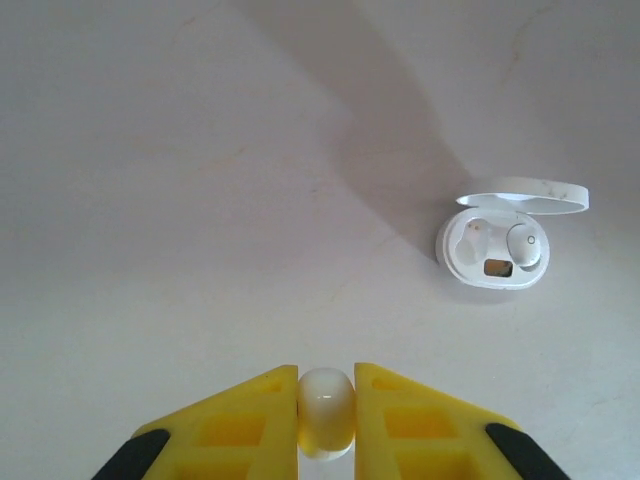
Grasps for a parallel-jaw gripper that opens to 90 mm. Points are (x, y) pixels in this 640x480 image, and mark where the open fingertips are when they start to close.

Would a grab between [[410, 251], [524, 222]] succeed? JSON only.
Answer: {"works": false, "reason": "finger_hits_object"}

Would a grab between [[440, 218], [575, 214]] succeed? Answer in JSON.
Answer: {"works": true}

